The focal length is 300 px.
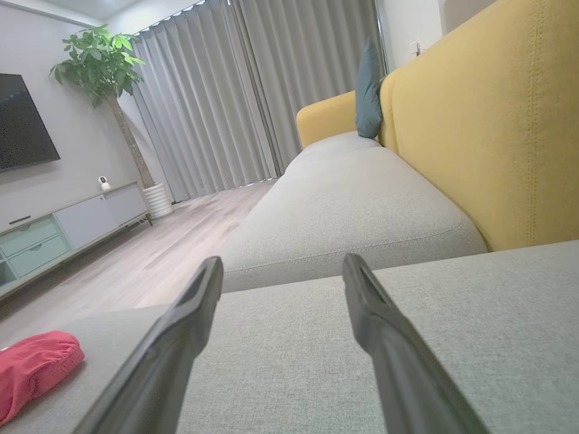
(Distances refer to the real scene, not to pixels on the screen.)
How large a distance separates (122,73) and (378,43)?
2.62m

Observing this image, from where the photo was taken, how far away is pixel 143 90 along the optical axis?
3.78 metres

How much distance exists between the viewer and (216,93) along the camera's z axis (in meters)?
3.65

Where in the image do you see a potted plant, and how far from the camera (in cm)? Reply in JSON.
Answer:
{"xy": [104, 60], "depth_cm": 286.6}

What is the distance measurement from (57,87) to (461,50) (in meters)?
3.47

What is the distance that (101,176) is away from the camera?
301.6cm

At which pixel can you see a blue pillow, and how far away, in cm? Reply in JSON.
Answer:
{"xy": [368, 91], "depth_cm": 164.8}

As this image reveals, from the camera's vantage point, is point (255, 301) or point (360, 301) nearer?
point (360, 301)

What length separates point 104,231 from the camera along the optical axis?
2.48 meters

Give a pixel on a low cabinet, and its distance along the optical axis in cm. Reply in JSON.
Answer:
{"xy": [42, 235], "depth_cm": 197.9}

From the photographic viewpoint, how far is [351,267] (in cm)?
9.8

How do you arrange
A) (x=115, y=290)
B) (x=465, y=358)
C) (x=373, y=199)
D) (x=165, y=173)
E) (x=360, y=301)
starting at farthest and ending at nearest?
1. (x=165, y=173)
2. (x=115, y=290)
3. (x=373, y=199)
4. (x=465, y=358)
5. (x=360, y=301)

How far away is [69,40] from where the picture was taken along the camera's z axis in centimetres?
281.5

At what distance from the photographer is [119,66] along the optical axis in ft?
9.84

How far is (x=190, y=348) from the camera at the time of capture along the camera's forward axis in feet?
0.25

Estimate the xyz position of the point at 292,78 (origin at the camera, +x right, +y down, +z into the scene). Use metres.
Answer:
(0.033, -1.560, 3.485)

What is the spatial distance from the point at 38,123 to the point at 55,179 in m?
0.47

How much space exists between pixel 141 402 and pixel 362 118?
6.052 ft

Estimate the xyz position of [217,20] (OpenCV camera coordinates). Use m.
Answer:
(-0.805, -2.188, 3.412)

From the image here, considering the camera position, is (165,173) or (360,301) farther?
(165,173)
